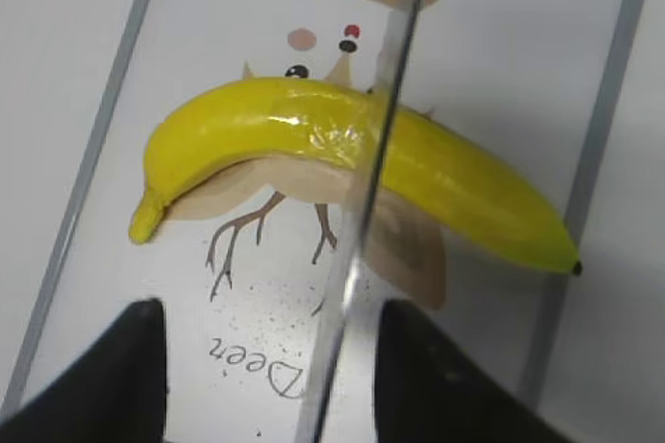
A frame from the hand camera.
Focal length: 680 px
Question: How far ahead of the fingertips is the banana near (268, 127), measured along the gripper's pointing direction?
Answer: approx. 0.162 m

